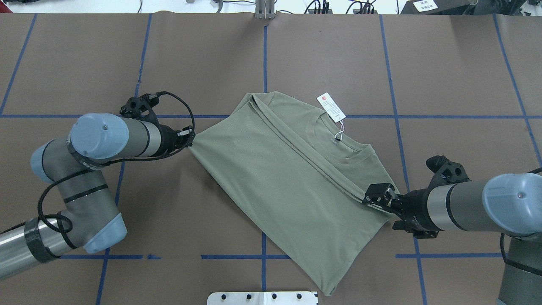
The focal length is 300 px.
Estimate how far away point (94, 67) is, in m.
0.950
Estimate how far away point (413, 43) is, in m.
0.996
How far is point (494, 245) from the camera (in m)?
0.774
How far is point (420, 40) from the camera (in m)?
1.007
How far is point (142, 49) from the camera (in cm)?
98.1
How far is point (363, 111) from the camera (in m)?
0.907
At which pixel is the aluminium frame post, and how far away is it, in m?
(264, 9), 0.991 m
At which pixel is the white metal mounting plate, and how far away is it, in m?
(287, 298), 0.708 m
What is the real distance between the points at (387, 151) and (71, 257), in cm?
89.1
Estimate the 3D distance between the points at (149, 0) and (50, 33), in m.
0.385
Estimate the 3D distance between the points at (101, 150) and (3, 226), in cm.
54.7
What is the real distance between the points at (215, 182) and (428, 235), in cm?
52.9
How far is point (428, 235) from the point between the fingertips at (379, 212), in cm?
10.9
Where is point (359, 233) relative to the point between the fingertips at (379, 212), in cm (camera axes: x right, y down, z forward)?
-1.8, 7.1, 9.2
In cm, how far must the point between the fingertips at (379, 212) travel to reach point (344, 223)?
12.7
